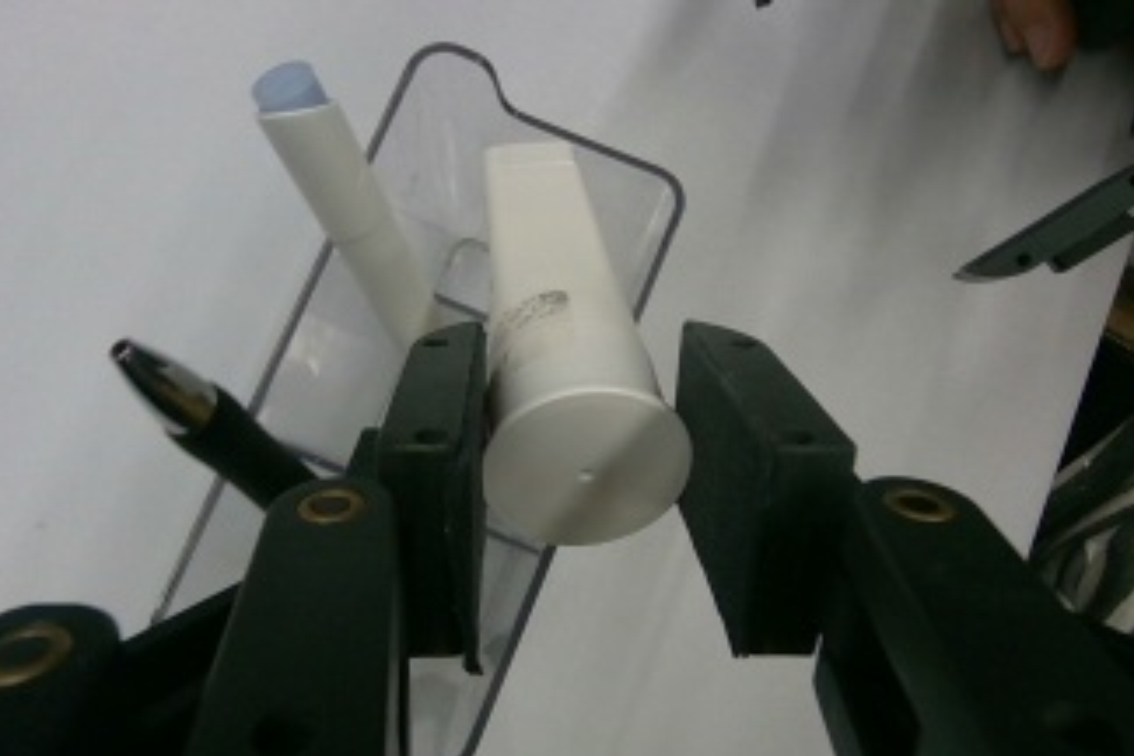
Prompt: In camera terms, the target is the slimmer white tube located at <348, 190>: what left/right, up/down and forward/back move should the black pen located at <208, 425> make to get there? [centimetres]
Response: right: 2, up: 4, forward: 1

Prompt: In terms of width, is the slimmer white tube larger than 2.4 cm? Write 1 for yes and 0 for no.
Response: 0

